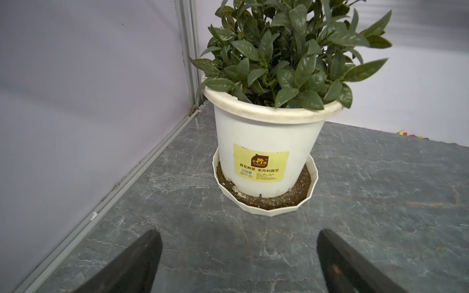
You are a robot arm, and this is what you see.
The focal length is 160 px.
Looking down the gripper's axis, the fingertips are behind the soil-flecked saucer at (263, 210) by 9.4 centimeters.
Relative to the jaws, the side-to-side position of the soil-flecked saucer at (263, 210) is 3.6 centimeters to the right.
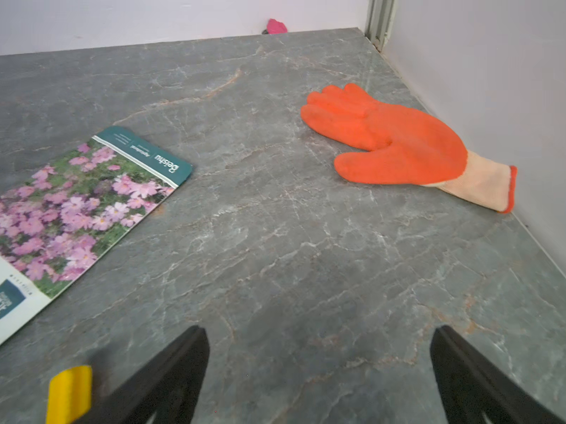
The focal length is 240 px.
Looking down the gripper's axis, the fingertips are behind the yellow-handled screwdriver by 0.7 centimeters.
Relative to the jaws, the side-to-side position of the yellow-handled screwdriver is 13.0 centimeters to the left.
